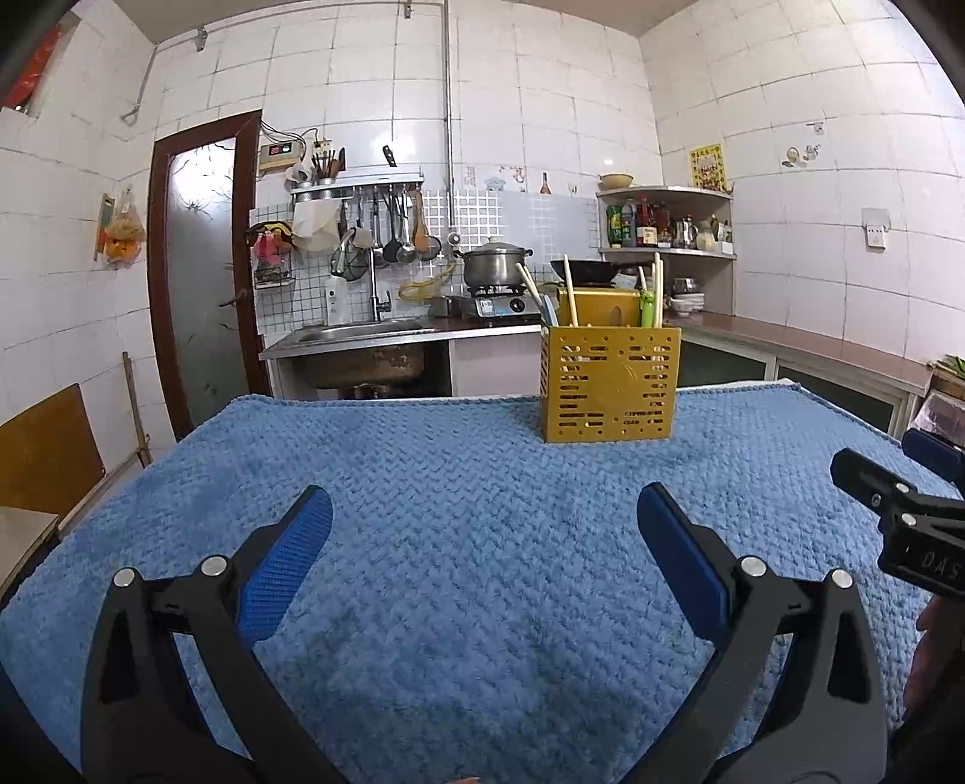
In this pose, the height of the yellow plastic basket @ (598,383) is 4.6 inches.
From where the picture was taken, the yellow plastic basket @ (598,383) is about 15.2 inches away.
